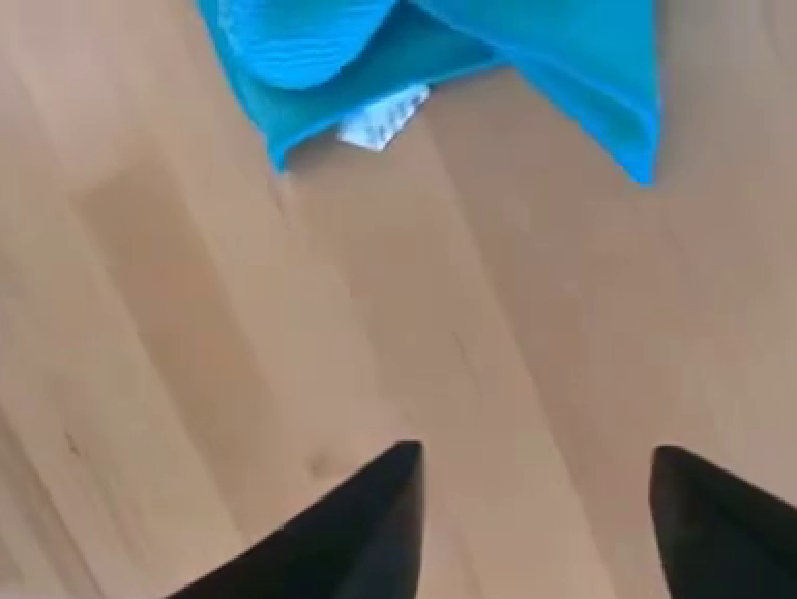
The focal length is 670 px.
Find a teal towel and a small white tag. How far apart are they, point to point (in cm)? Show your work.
Teal towel: pixel (439, 50), depth: about 18.3 cm
Small white tag: pixel (379, 121), depth: about 20.0 cm
Gap across the image: about 2.3 cm
Depth gap = 20.0 - 18.3 = 1.7 cm
Total distance = sqrt(gap across the image^2 + depth gap^2) = sqrt(2.3^2 + 1.7^2) = 2.9 cm
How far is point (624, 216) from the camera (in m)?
0.19
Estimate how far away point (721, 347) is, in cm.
19.1
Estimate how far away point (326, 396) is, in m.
0.24
